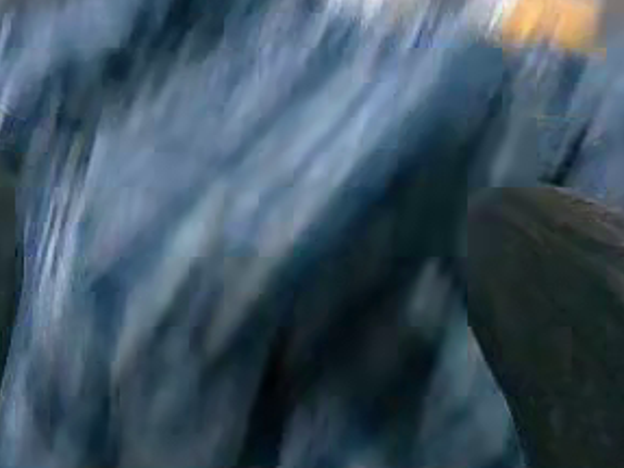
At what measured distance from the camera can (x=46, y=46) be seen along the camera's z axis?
9.45 inches

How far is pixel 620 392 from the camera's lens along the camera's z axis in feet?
0.26

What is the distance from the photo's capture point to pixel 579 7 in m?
0.36

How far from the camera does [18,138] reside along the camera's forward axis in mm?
223

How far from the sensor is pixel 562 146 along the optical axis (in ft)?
0.60

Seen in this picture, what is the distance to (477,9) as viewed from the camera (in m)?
0.36

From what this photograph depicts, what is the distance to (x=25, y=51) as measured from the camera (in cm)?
24.0
